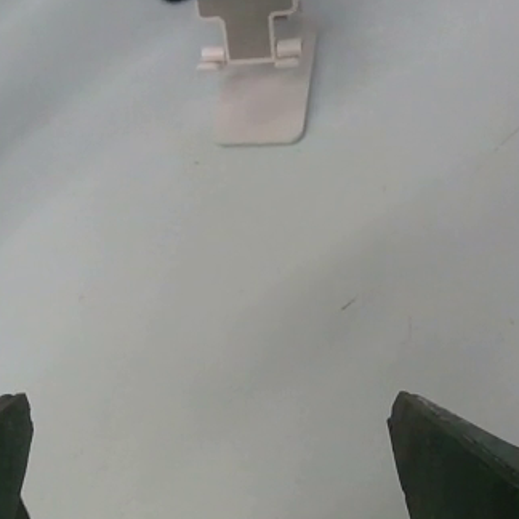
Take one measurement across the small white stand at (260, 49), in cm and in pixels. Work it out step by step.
Physical size ≈ 8.1 cm
Edges: (202, 51), (314, 48)
Apparent size = √((314 − 202)² + (51 − 48)²) = 112 px
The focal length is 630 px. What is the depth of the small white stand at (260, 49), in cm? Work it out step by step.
Distance = focal length × physical size / apparent size = 630 × 8.1 / 112 = 45.6 cm
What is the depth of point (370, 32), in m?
0.43
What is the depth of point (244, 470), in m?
0.36
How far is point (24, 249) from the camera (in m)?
0.46
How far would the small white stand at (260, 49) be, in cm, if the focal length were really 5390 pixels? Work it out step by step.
Distance = focal length × physical size / apparent size = 5390 × 8.1 / 112 = 389.8 cm
